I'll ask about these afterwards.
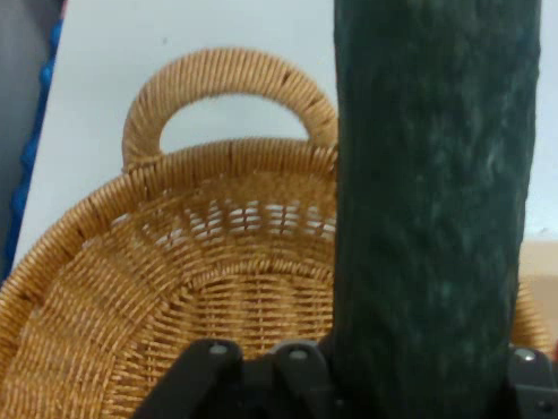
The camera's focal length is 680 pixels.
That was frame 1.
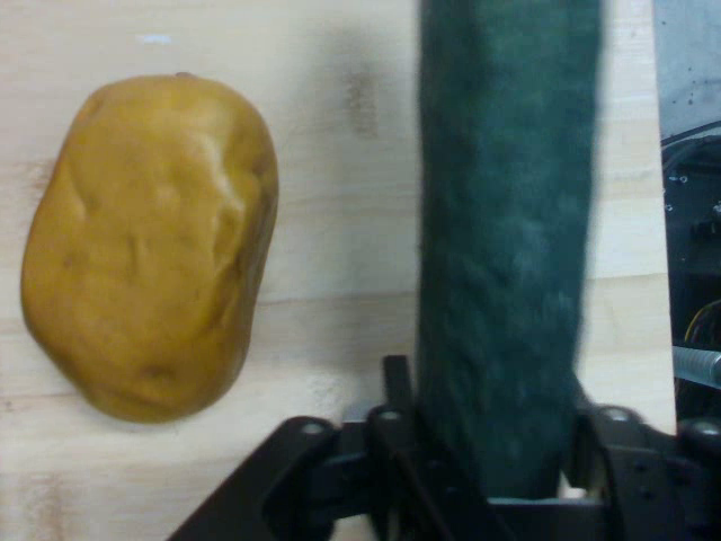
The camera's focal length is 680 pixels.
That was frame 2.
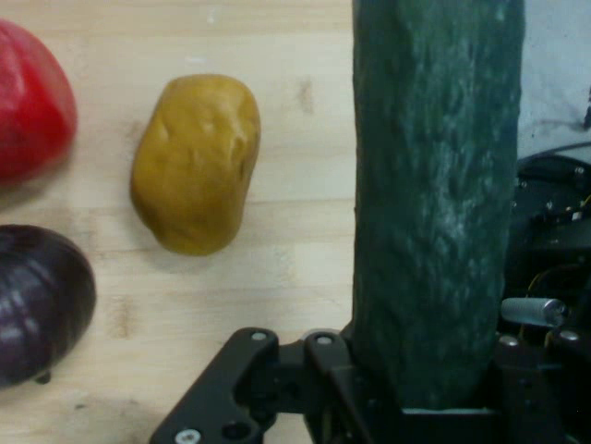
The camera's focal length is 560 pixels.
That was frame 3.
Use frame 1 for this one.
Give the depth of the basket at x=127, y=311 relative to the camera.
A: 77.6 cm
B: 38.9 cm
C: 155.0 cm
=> B
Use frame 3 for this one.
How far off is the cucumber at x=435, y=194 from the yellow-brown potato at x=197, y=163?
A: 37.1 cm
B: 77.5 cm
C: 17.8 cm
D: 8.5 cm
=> C
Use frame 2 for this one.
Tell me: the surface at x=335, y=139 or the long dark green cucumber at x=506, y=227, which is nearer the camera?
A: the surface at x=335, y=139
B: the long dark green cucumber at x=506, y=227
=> B
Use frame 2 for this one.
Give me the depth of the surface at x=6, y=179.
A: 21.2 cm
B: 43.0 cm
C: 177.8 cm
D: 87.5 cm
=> A
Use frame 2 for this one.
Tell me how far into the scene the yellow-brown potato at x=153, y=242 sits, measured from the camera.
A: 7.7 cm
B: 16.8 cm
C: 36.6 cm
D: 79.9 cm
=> B
